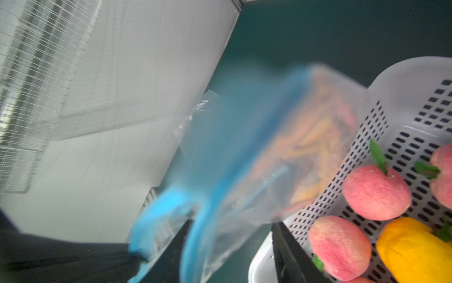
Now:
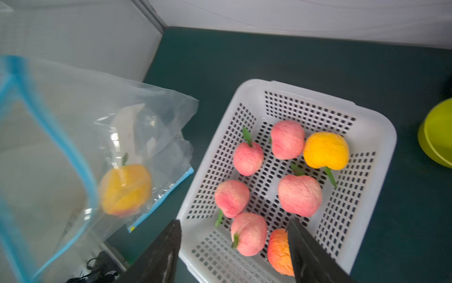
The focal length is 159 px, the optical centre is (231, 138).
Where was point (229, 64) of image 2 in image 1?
[332, 41]
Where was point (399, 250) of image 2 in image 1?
out of view
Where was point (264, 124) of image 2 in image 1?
[402, 137]
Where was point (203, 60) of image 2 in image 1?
[291, 38]
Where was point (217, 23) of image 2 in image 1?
out of view
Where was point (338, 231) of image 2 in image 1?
out of view
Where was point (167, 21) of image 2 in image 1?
out of view
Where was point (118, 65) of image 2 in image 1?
[193, 52]
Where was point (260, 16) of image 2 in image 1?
out of view
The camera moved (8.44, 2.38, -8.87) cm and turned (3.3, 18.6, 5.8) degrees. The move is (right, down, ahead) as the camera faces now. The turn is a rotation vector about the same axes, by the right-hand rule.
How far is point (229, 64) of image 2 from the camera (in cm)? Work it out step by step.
Same point in image 1: (332, 41)
Lens distortion: small, but non-square pixels can throw off triangulation
Estimated depth ≈ 50.1 cm
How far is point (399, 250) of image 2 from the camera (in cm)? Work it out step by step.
Same point in image 1: out of view, so can't triangulate
Estimated depth ≈ 26.8 cm
